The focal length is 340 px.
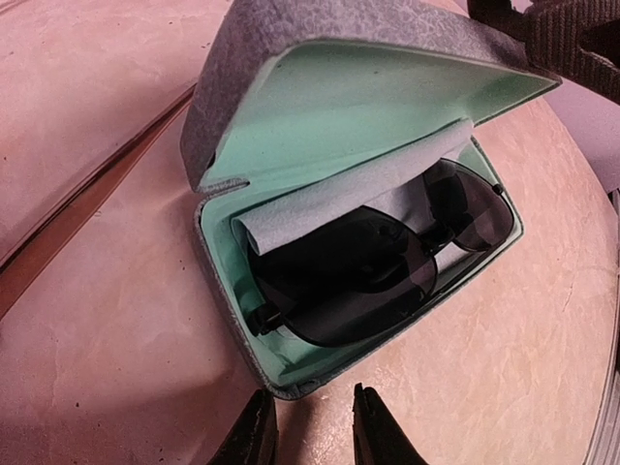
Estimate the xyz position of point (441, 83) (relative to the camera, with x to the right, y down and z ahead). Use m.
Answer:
(0.045, -0.052, 0.105)

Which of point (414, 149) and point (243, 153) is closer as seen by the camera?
point (243, 153)

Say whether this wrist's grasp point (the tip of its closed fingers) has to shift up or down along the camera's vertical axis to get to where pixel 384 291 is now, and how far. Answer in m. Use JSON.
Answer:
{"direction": "up", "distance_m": 0.032}

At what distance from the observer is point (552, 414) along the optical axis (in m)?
0.15

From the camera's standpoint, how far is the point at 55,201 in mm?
94

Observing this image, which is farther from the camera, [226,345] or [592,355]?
[592,355]

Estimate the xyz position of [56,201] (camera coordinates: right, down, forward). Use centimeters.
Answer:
(-8.7, -1.1, 9.4)

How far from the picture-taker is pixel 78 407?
7.6 centimetres

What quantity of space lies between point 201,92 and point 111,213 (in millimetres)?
64

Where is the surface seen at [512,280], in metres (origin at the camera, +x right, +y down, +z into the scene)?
(0.117, 0.027, 0.173)

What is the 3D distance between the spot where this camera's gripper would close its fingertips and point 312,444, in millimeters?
22

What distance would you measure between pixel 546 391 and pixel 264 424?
18.1 centimetres

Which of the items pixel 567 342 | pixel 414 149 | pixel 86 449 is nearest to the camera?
pixel 86 449

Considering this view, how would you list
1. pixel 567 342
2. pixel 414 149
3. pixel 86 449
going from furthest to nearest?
pixel 567 342 → pixel 414 149 → pixel 86 449

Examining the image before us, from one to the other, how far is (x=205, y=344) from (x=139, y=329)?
0.02m

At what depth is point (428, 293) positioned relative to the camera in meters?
0.11

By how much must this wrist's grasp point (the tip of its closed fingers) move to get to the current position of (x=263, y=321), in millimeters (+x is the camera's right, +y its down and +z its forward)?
(-15, -25, 2)

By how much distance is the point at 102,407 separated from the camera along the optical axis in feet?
0.26

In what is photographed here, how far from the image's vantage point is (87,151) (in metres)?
0.10

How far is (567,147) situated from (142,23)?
0.41 meters

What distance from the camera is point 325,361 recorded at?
105 millimetres

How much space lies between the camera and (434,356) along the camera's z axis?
0.436 ft

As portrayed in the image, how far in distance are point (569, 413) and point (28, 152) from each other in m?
0.32

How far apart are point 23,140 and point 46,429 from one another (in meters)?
0.10

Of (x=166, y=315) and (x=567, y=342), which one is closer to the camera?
(x=166, y=315)

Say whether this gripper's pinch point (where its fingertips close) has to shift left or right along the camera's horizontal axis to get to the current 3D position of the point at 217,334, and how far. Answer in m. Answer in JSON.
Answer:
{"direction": "left", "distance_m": 0.031}

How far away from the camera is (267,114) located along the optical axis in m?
0.08
